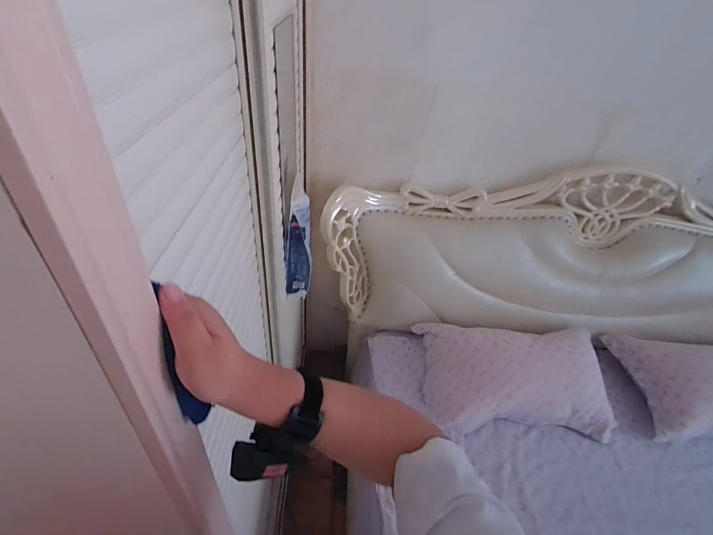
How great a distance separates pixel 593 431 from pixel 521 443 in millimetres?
263

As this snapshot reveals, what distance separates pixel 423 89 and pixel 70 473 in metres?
1.56

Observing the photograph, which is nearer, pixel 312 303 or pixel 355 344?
pixel 355 344

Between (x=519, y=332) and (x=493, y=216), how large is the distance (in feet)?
1.57

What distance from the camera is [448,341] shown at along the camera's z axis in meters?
1.39

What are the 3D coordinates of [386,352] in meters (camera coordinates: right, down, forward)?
(0.124, 0.350, 1.550)

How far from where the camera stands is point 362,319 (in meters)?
1.70

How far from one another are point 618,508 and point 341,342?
1.30 metres

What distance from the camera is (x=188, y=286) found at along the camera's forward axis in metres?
0.50

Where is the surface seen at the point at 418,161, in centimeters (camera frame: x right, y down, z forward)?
(25.3, -43.3, 154.7)

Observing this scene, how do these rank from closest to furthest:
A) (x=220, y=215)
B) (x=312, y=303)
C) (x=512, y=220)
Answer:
(x=220, y=215) < (x=512, y=220) < (x=312, y=303)

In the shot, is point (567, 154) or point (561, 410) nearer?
point (561, 410)

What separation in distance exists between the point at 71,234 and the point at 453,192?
1.46 meters

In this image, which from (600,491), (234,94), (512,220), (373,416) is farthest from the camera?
(512,220)

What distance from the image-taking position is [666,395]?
1.29 metres

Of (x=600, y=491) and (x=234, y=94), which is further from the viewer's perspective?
(x=600, y=491)

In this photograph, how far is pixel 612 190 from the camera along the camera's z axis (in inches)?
61.20

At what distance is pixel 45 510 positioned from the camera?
2.764ft

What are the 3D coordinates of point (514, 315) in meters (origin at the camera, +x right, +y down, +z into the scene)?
(0.641, 0.194, 1.527)

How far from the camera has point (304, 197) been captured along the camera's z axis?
3.701 ft

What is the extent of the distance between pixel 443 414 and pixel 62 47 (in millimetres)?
1369

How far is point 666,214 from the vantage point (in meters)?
1.61

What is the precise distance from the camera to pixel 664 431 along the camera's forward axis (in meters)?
1.26
